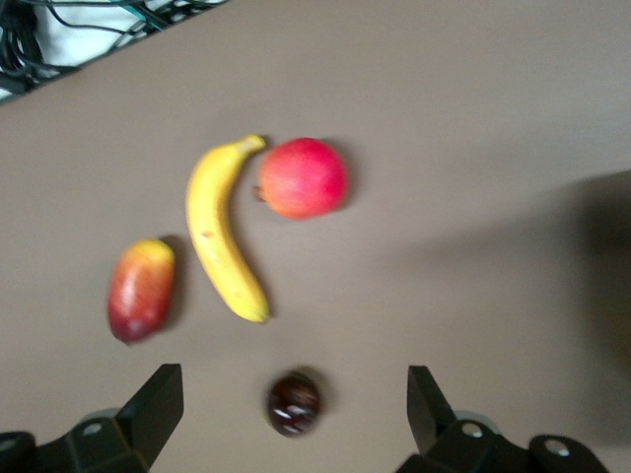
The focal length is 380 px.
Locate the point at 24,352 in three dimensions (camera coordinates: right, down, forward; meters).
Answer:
(-0.391, 0.148, 0.503)

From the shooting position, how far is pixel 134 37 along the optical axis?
42.2cm

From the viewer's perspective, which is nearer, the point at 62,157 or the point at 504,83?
the point at 504,83

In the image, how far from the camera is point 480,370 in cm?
37.2

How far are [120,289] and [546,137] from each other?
43.4 centimetres

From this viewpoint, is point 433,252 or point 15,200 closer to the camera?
point 433,252

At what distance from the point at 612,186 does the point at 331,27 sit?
29.1 cm

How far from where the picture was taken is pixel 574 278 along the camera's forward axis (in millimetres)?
343

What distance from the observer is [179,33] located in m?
0.402

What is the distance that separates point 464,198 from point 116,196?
382 mm

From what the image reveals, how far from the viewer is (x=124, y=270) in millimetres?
394

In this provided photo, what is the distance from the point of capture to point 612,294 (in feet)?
1.106

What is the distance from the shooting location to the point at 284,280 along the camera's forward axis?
16.04 inches

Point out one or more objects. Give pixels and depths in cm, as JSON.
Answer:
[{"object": "banana", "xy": [222, 232], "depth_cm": 38.3}]

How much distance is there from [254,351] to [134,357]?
0.160 metres

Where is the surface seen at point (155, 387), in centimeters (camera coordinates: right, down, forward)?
(-5.5, 4.9, 12.7)

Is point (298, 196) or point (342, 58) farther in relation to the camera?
point (342, 58)

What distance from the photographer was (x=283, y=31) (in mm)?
376
